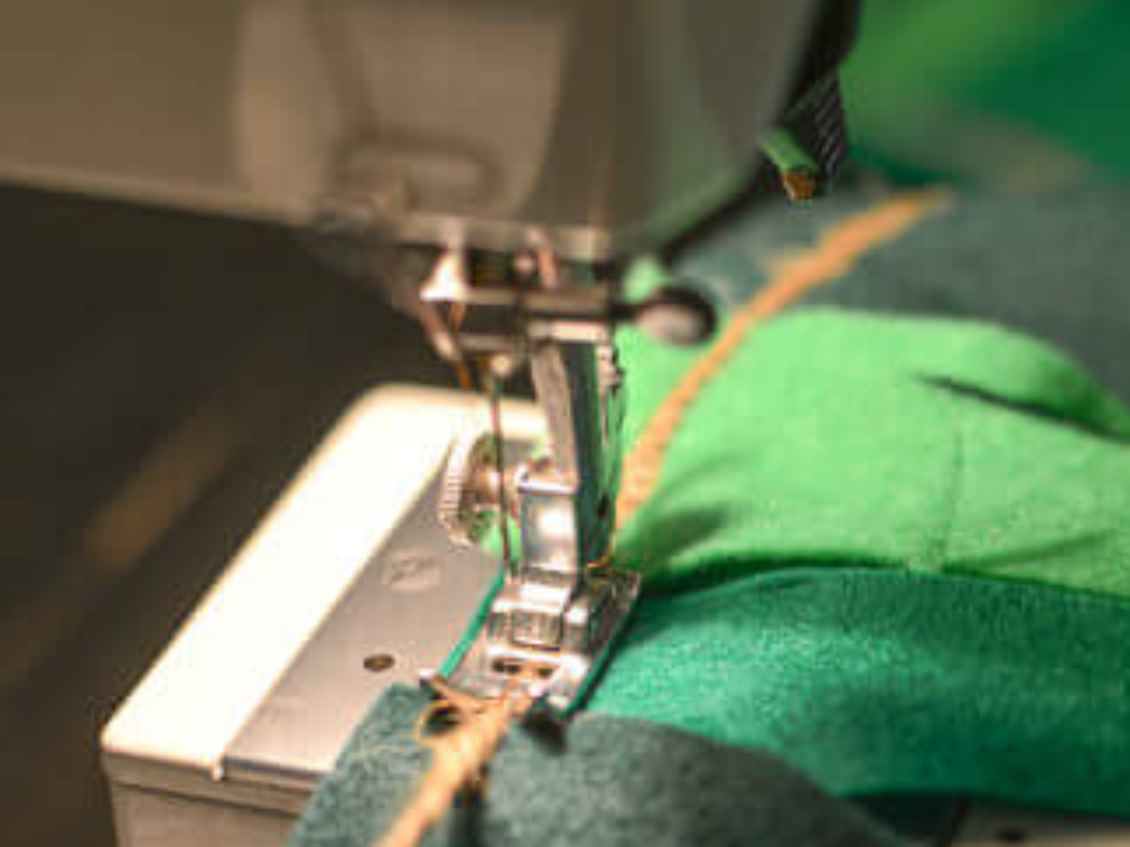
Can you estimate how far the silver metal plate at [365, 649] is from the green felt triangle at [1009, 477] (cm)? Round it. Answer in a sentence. The estimated distance from the silver metal plate at [365, 649] to the green felt triangle at [1009, 477] is 9 cm.
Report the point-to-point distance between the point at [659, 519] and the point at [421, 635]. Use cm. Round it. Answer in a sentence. Measured in 3D, the distance from the point at [659, 519] to the point at [421, 635] is 4 cm.
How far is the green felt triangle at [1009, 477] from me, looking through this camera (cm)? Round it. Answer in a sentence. The depth of the green felt triangle at [1009, 477] is 36 cm.
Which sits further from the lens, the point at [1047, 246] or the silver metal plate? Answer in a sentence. Of the silver metal plate and the point at [1047, 246], the more distant from the viewpoint is the point at [1047, 246].
